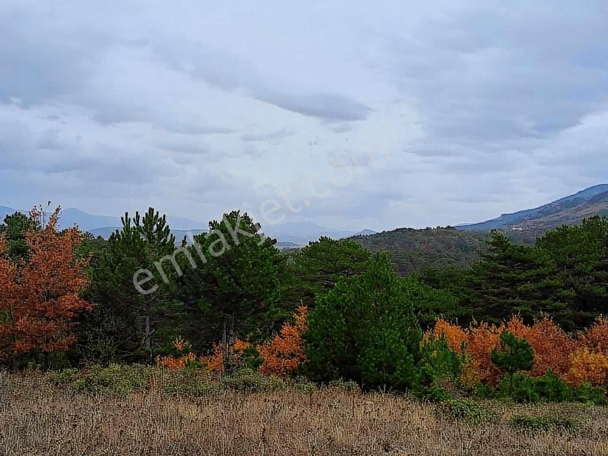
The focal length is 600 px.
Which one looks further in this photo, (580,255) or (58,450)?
(580,255)

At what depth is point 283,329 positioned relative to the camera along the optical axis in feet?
81.1

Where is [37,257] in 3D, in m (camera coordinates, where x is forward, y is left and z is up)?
(17.08, 7.75, -0.85)

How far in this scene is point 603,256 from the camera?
33.4 metres

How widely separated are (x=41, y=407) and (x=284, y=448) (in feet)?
13.3

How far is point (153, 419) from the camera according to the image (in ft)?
26.7

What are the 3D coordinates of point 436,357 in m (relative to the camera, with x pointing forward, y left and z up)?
(19.08, -4.12, -4.03)

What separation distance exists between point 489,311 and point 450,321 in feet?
6.81

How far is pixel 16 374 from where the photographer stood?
1380cm

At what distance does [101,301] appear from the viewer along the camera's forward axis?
1767cm

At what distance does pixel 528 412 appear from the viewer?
10954 millimetres

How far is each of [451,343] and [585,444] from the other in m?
17.5

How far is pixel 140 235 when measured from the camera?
19.0 meters

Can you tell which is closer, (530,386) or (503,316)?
(530,386)

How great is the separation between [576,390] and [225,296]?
35.5ft

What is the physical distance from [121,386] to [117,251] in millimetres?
7802

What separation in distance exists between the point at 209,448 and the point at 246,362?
10961mm

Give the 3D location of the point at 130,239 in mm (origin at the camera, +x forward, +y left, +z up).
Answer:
(18598, 5423, -368)

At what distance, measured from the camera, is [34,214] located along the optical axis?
19361mm

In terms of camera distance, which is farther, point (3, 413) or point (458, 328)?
point (458, 328)

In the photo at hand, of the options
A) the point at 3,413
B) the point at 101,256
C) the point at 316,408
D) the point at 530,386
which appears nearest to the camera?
the point at 3,413

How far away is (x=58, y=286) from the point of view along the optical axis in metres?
17.2

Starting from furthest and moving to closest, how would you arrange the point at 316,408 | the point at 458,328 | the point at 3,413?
1. the point at 458,328
2. the point at 316,408
3. the point at 3,413
